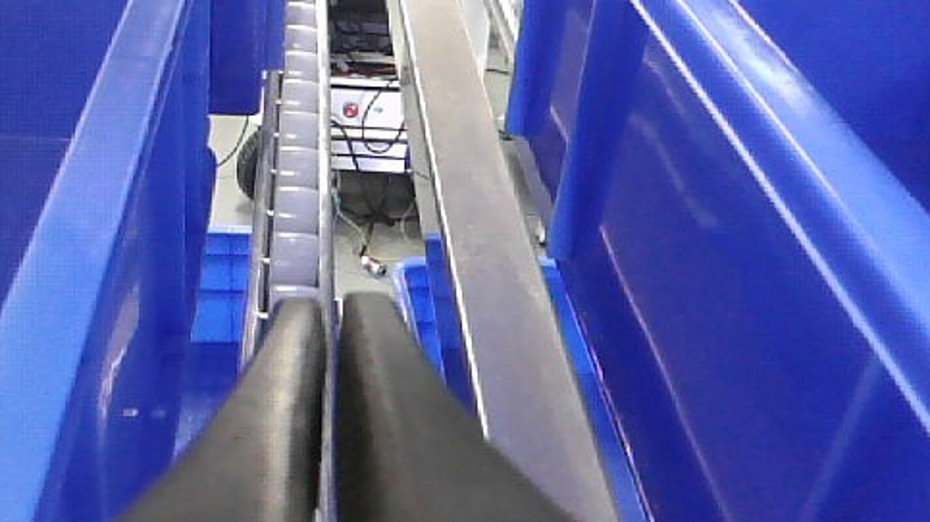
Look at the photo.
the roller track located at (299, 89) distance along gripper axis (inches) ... 16.9
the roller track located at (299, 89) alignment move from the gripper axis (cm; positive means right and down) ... (-1.6, 11.7)
